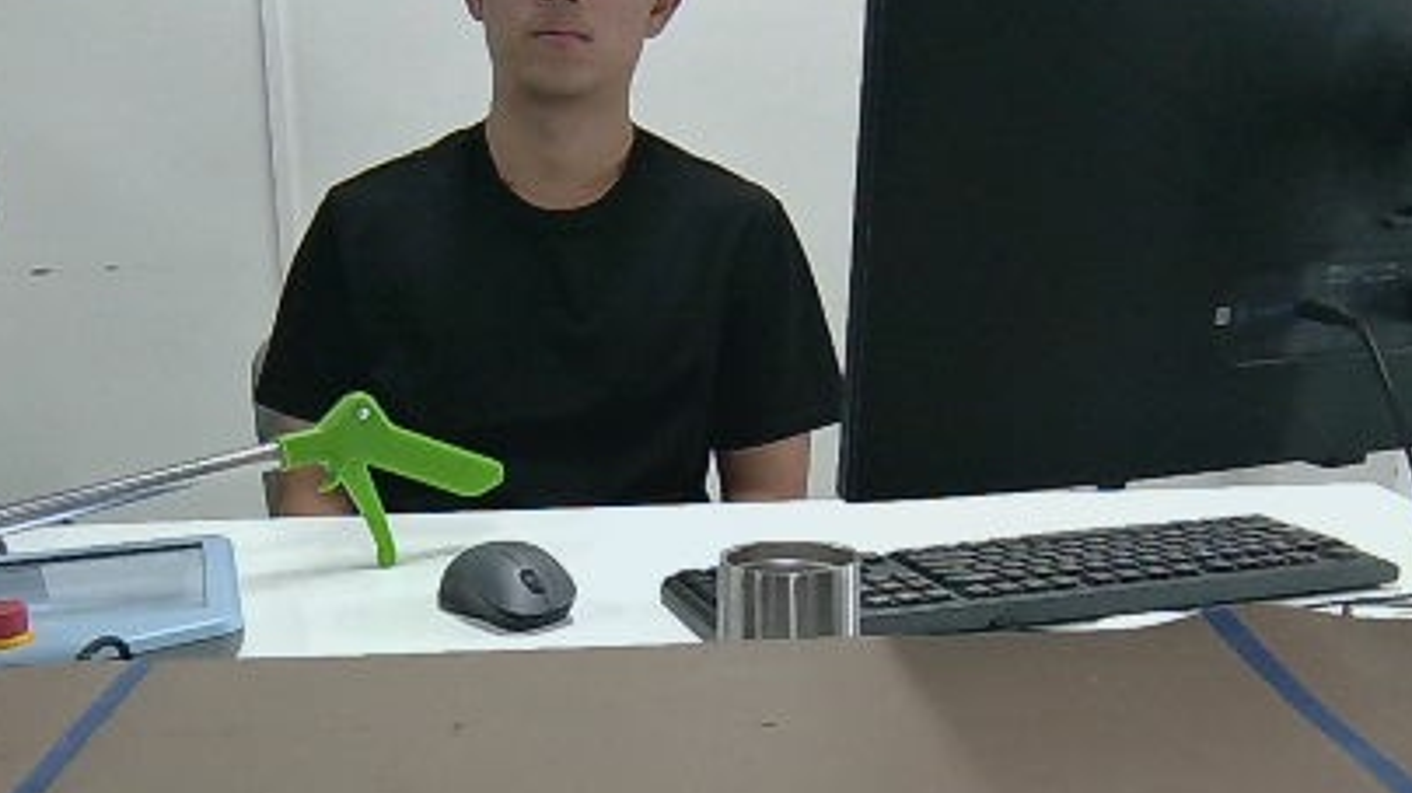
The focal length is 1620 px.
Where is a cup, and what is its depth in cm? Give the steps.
Location: (770, 588)
Edge pixels: (718, 590), (858, 590)
Size in the image = 858 - 718 = 140 px
Physical size: about 5.5 cm
Depth = focal length * physical size / size in the image = 1620 * 5.5 / 140 = 63.6 cm
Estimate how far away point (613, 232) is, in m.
1.412
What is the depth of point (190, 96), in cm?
233.8
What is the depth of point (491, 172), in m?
1.410
